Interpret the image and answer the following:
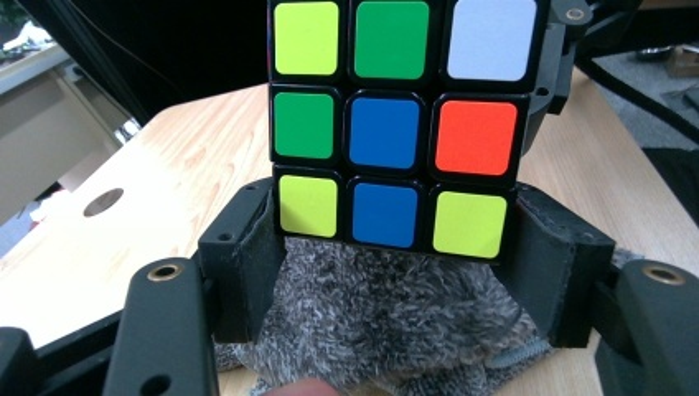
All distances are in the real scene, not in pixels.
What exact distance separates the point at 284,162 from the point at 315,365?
107 mm

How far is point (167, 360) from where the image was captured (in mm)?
49

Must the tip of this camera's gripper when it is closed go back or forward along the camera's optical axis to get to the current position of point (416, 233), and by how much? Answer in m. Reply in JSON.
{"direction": "back", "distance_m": 0.024}

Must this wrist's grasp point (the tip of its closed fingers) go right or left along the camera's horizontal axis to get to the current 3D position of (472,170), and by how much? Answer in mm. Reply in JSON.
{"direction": "right", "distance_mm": 18}

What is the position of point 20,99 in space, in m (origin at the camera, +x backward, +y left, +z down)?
(-1.349, 1.247, -0.373)

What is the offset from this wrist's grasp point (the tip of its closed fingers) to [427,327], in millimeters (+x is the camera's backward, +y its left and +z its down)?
(-41, -24, 48)

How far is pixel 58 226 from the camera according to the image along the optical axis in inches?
15.82

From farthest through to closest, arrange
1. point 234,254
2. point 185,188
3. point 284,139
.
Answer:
point 185,188
point 284,139
point 234,254

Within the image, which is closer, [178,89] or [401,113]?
[401,113]

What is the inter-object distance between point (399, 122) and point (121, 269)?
1.033 ft

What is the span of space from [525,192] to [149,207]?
380 millimetres

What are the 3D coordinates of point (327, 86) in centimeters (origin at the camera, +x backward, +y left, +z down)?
(-8.5, 0.5, -2.6)

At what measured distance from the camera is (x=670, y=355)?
4.7 centimetres

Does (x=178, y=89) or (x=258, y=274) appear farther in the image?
(x=178, y=89)

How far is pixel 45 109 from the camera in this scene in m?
1.421

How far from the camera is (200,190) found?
0.367 m

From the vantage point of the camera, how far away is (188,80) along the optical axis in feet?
4.331

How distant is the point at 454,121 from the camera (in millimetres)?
78

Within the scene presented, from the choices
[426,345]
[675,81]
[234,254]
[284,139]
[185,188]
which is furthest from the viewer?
[675,81]

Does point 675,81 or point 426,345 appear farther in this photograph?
point 675,81

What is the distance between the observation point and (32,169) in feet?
4.570

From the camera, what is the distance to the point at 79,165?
1642mm

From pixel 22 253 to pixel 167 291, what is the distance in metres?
0.451

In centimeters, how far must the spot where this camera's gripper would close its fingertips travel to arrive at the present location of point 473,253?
3.4

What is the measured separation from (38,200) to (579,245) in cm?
240.8

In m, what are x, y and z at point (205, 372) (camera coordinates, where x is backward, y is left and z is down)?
(-0.048, 0.019, 0.023)

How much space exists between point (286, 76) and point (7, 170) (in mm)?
1758
